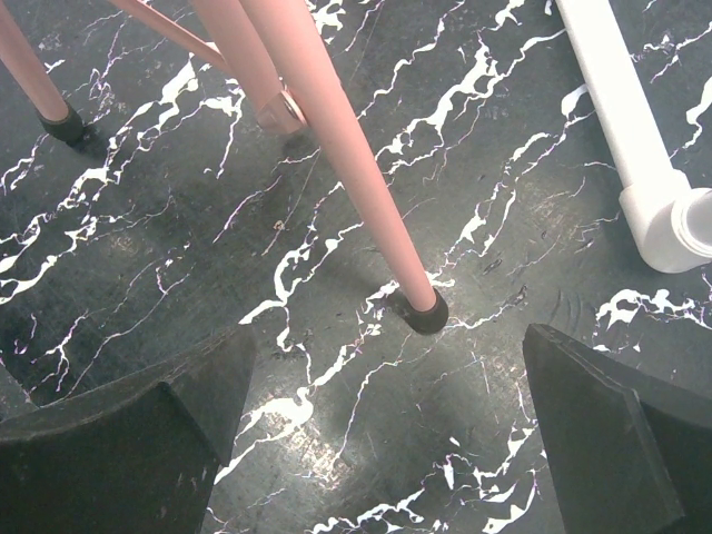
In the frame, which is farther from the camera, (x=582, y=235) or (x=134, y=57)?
(x=134, y=57)

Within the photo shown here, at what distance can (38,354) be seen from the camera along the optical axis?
0.922ft

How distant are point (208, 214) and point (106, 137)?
0.274 feet

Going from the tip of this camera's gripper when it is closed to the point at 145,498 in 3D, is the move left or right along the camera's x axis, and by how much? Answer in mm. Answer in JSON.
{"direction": "left", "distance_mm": 47}

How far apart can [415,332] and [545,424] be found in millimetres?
135

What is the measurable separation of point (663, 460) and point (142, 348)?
26.4cm

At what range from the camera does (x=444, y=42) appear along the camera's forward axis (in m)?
0.294

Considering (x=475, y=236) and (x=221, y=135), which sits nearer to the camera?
(x=475, y=236)

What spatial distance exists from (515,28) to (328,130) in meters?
0.220

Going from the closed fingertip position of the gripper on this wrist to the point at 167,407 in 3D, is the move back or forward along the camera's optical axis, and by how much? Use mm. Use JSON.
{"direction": "back", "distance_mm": 53}

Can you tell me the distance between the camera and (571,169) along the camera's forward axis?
0.883 feet

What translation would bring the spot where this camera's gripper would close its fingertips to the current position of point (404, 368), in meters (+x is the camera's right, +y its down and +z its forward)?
(0.016, 0.034, 0.108)

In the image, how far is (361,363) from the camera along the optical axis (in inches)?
10.23

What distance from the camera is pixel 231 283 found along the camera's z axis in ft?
0.909

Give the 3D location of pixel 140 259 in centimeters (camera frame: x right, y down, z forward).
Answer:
(-12.3, -0.4, 28.6)

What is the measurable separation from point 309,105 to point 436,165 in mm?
164

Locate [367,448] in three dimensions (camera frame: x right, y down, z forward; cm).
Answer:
(0.6, 9.5, 25.0)

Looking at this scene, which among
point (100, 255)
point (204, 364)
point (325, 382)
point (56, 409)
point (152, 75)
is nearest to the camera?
point (56, 409)

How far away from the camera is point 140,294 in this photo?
0.282 metres

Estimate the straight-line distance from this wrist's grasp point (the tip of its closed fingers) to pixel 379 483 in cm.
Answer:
13.3

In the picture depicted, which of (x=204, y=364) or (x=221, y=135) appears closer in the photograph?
(x=204, y=364)

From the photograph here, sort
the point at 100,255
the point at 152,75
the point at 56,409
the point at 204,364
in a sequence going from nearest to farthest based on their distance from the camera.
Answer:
the point at 56,409 → the point at 204,364 → the point at 100,255 → the point at 152,75

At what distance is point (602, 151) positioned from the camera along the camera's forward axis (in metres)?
0.269

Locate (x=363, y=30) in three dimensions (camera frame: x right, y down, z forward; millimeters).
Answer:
(5, -148, 302)

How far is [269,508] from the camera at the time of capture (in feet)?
0.820

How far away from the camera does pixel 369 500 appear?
24.5cm

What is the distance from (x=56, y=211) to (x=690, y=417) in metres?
0.327
